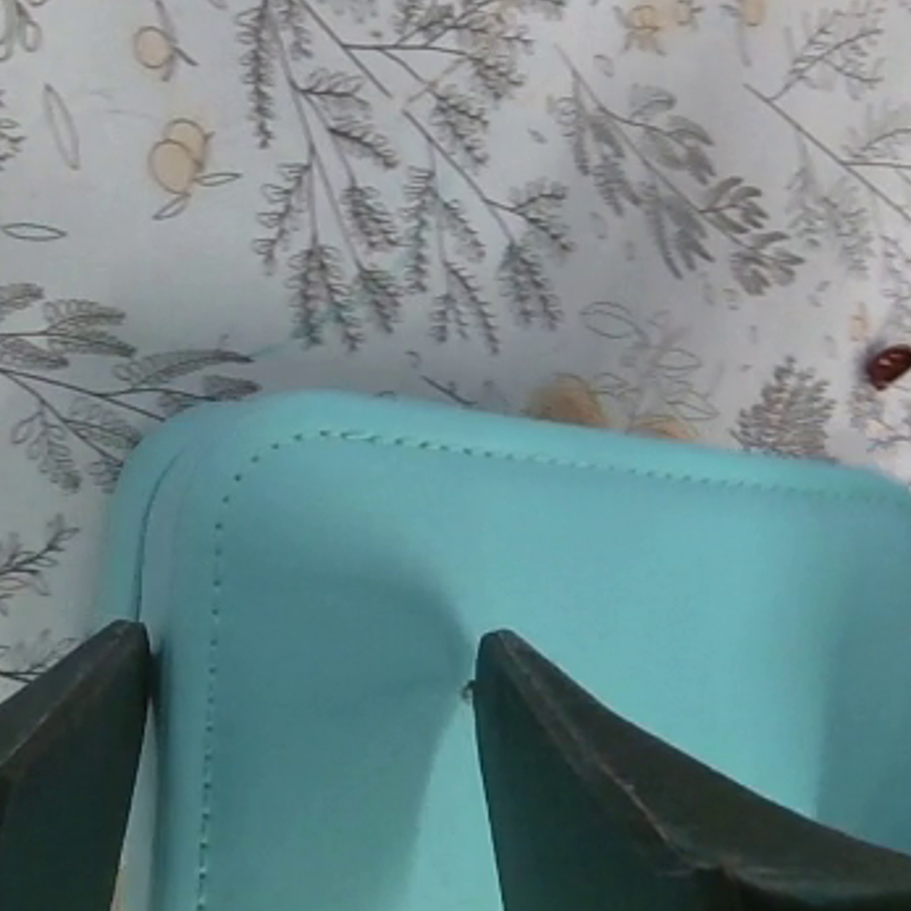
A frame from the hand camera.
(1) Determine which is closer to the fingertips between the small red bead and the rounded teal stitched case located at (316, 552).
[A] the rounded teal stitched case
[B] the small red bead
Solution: A
